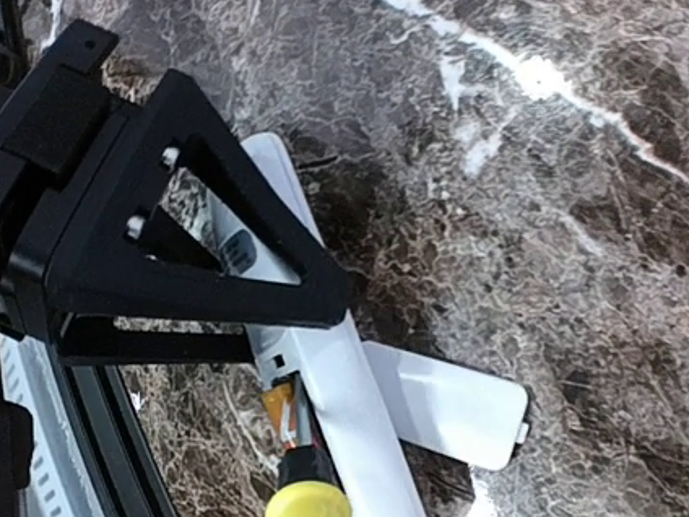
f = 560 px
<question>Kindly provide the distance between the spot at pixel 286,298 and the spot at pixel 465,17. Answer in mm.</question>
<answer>116</answer>
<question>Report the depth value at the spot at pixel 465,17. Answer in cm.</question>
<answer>18</answer>
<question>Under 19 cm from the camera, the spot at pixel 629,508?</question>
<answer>yes</answer>
